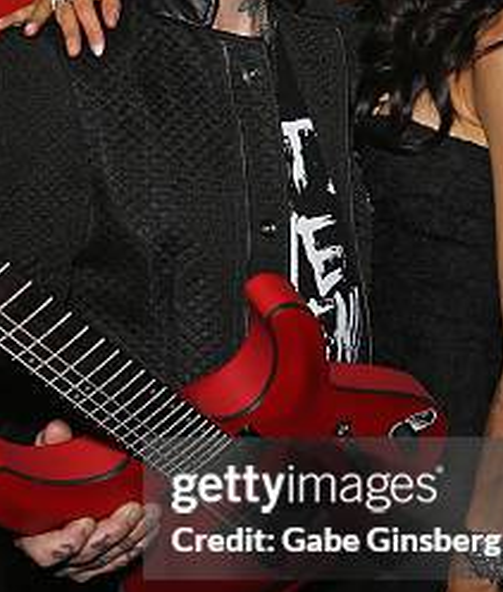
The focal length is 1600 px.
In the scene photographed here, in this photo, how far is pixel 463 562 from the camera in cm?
222

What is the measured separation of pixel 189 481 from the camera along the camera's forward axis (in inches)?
81.7

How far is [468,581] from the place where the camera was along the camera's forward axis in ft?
7.27

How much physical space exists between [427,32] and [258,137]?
0.28 metres

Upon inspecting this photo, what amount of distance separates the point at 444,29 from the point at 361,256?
34 centimetres

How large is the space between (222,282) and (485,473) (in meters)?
0.44

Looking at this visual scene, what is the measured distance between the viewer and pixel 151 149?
2075 mm

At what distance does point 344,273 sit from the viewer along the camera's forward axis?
223 centimetres

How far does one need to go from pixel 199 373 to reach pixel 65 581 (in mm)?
370

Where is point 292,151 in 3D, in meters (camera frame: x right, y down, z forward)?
(0.05, -0.20, 2.18)

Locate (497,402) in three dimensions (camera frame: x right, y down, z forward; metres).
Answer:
(0.32, 0.14, 2.15)

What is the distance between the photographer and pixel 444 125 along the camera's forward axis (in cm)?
215

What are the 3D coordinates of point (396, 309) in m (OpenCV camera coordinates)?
(0.20, 0.02, 2.28)

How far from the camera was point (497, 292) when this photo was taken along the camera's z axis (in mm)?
2209

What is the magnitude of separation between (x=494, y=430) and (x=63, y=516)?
59cm

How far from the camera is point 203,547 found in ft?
6.92

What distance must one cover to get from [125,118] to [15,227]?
8.2 inches

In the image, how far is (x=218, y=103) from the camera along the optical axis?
214 centimetres
